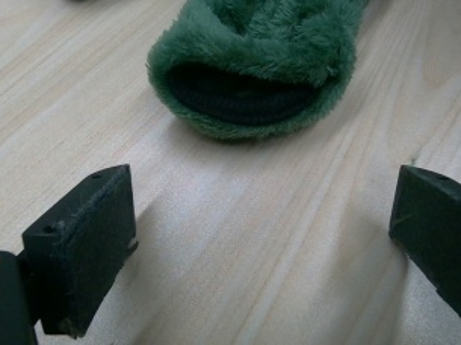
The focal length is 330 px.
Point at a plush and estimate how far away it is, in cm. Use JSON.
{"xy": [251, 59], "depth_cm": 9.7}
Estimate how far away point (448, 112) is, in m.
0.12
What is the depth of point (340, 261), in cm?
9.9
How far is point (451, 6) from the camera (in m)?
0.15
